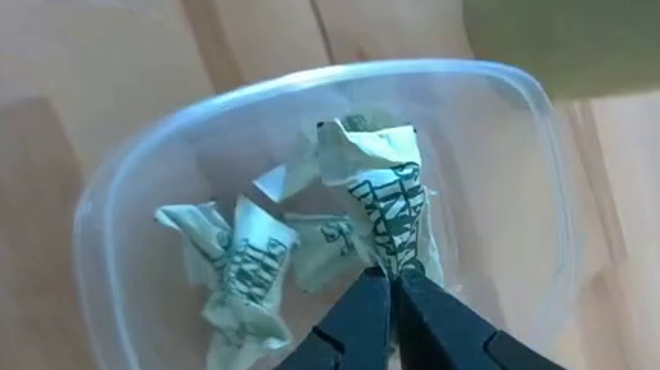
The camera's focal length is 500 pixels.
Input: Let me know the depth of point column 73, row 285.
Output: Roughly 13.4 cm
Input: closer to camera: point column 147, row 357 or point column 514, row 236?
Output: Point column 147, row 357
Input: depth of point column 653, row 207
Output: Roughly 27.5 cm
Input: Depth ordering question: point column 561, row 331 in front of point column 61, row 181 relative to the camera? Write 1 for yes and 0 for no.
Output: 0
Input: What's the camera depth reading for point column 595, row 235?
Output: Roughly 24.6 cm
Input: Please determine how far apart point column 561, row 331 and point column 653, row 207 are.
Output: Roughly 10.4 cm
